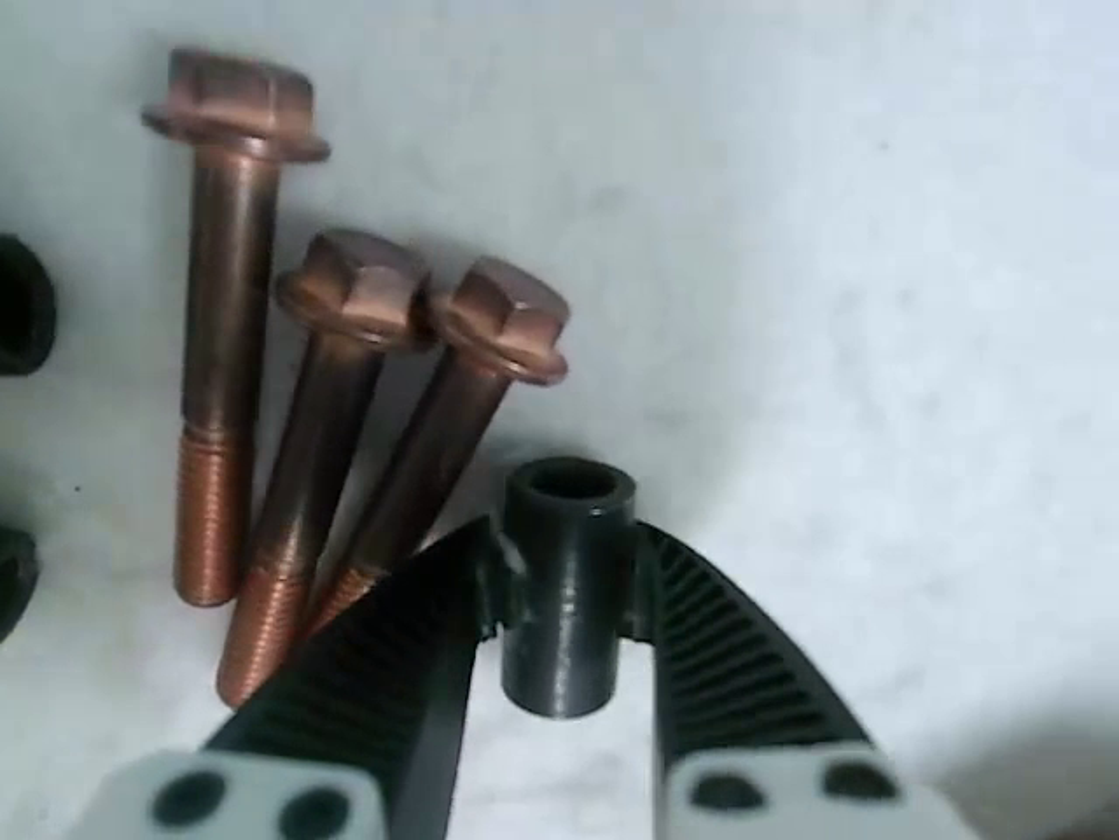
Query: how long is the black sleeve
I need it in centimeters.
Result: 4.0
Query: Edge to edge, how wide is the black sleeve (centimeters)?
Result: 1.8
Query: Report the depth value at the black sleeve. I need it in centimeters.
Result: 11.3
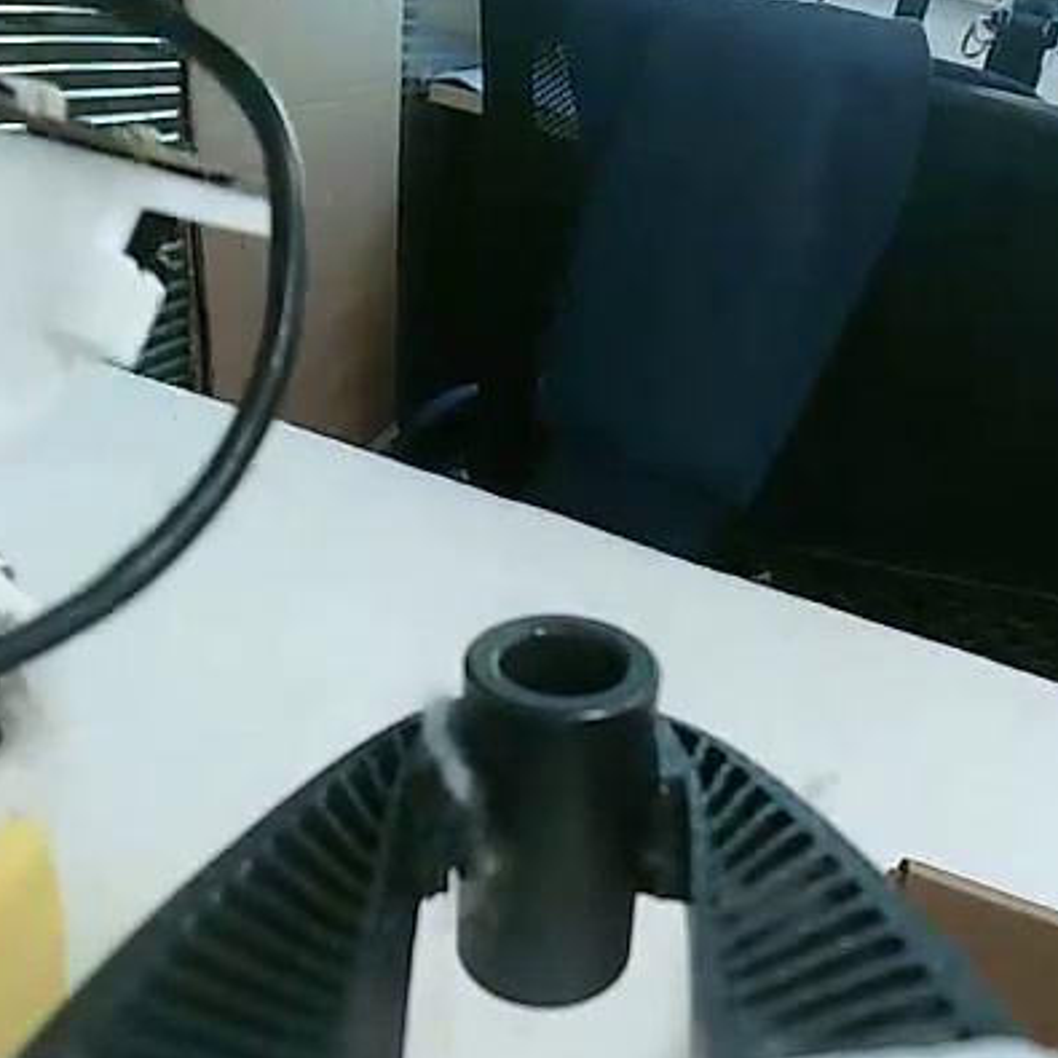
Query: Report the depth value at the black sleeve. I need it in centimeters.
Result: 11.8
